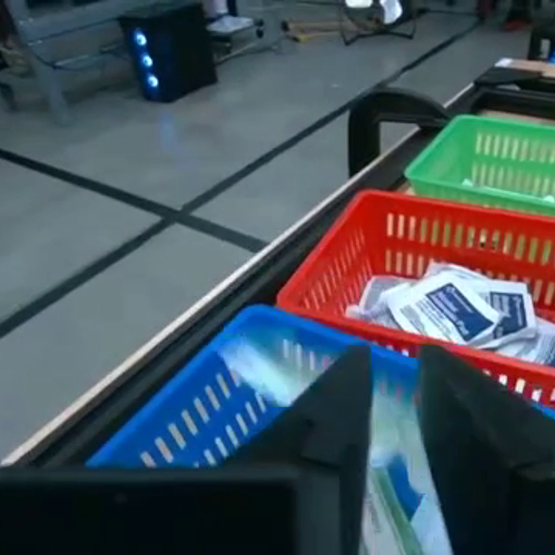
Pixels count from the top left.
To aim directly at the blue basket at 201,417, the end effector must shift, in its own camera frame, down.
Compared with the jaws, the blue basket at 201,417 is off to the left.
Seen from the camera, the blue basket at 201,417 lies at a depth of 8.2 inches.
